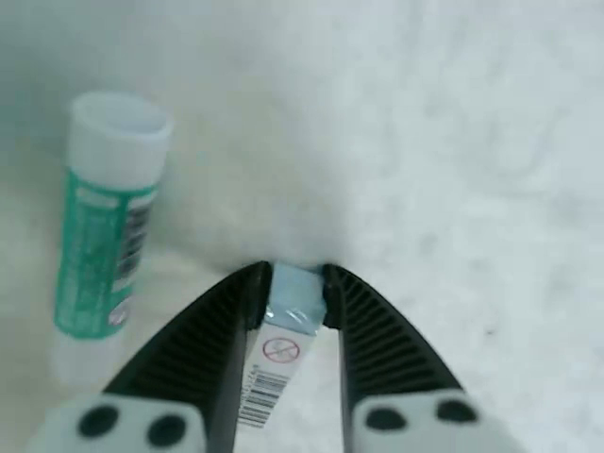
Q: How wide is the small white stick, for grasping purposes? No need to be exact.
A: 18 millimetres, roughly.
